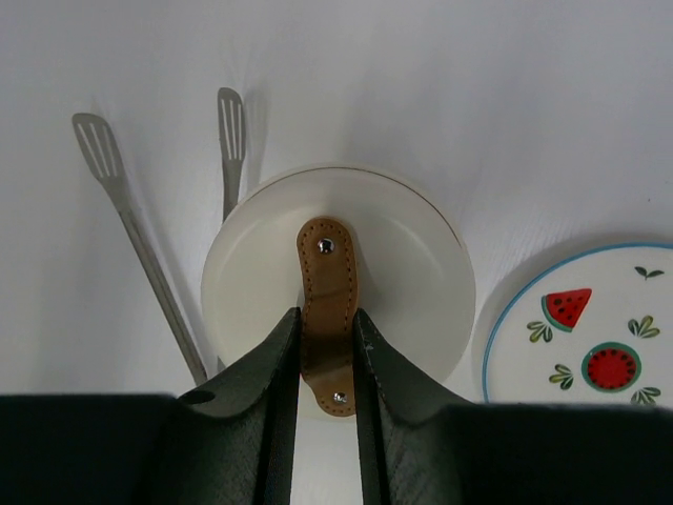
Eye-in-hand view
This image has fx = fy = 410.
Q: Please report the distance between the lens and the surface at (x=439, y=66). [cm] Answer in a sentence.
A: It's roughly 30.4 centimeters from the lens.
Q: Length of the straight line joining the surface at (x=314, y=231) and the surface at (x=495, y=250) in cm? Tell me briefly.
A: Around 22.5 centimeters.
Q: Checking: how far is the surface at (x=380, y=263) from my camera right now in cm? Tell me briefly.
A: Estimated at 14.3 centimeters.
